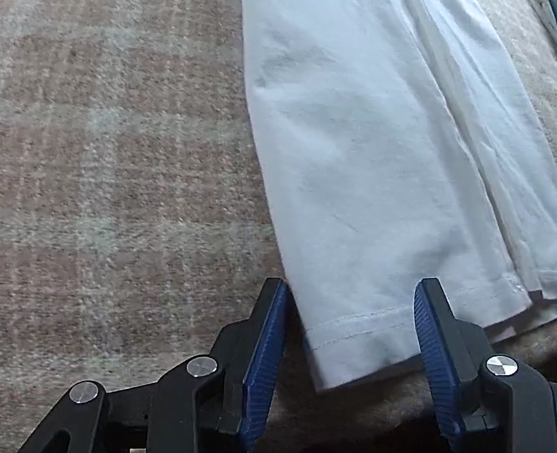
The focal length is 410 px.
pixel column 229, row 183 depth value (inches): 5.3
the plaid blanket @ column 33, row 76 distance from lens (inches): 4.7
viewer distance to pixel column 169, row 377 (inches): 3.1
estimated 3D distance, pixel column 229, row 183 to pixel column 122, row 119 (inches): 1.7
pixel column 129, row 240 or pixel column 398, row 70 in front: pixel column 129, row 240
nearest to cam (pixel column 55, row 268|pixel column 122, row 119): pixel column 55, row 268
